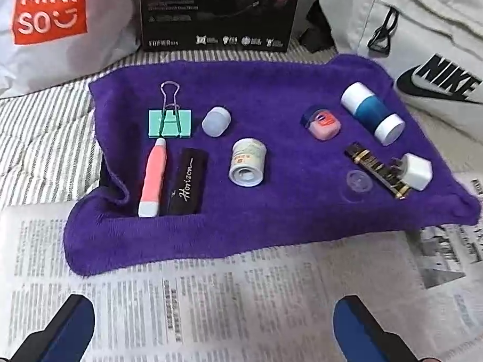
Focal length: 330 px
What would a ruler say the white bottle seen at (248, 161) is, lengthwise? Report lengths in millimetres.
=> 43 mm
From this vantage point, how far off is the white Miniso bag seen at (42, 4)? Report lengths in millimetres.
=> 257 mm
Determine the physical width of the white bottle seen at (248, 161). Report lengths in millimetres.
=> 28 mm
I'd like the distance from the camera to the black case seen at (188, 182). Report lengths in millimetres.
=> 272 mm
